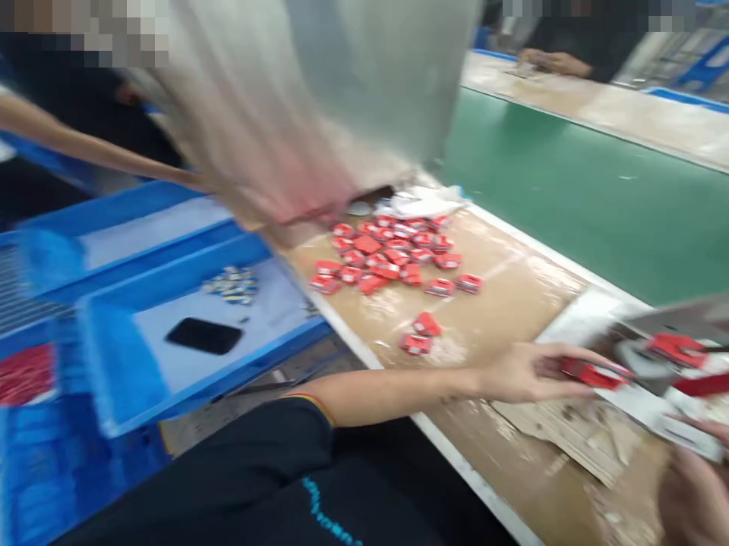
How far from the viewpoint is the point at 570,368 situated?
0.720ft

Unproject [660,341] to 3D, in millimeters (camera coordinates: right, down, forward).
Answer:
(341, 105, 225)

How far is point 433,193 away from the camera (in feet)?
1.638

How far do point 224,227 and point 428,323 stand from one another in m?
0.653

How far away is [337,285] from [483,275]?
0.861 feet

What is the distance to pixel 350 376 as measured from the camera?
293 millimetres

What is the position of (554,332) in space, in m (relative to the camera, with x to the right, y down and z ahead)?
(0.283, 0.118, 0.314)

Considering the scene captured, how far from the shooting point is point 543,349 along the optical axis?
0.732 feet

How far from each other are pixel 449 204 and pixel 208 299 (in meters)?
0.709

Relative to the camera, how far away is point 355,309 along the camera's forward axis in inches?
16.30

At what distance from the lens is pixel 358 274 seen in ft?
1.358

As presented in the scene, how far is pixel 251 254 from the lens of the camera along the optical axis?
29.23 inches

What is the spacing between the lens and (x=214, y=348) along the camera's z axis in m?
0.637

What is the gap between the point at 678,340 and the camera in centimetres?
21.6

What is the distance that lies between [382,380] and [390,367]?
0.068 m

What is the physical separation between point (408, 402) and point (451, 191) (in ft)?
1.677

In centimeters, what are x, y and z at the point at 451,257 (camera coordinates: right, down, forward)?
(15.3, -3.6, 39.9)

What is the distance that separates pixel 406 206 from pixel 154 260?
66.9 cm
